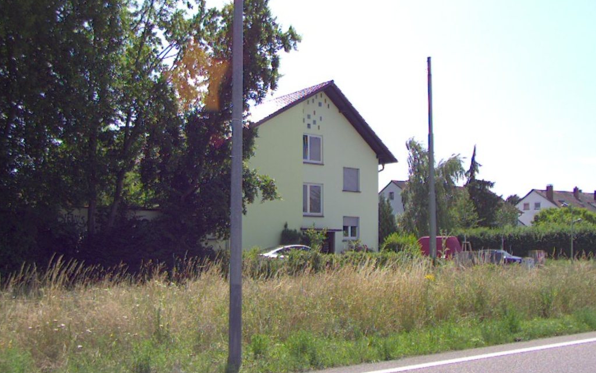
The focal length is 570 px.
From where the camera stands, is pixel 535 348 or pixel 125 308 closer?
pixel 125 308

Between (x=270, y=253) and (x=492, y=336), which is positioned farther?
(x=270, y=253)

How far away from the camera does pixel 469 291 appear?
37.4 ft

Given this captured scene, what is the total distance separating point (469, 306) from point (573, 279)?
366cm

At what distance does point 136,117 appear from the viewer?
1830 cm

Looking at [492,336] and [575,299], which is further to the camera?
[575,299]

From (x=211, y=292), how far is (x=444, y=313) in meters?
4.15

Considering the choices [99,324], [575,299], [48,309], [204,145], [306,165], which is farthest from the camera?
[306,165]

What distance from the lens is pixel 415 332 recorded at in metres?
8.81

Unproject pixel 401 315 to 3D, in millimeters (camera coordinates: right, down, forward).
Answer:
(1688, 2076, 9798)

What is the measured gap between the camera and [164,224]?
20296 millimetres

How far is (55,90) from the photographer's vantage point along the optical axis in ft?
41.6

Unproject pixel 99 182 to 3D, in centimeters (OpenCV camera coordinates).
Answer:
(-598, -14, 1661)

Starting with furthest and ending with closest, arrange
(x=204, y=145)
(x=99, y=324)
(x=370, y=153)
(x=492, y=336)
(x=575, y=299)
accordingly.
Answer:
(x=370, y=153) → (x=204, y=145) → (x=575, y=299) → (x=492, y=336) → (x=99, y=324)

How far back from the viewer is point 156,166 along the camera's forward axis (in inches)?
854

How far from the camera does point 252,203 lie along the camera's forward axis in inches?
1120

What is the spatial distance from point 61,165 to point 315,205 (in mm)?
18395

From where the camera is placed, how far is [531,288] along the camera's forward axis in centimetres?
1259

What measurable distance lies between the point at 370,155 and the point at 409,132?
2833cm

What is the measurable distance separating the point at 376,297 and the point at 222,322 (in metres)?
3.87

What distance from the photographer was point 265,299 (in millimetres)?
8893

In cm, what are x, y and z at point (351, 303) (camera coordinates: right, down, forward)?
(85, 185, 953)

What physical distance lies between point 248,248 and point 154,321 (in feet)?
51.8
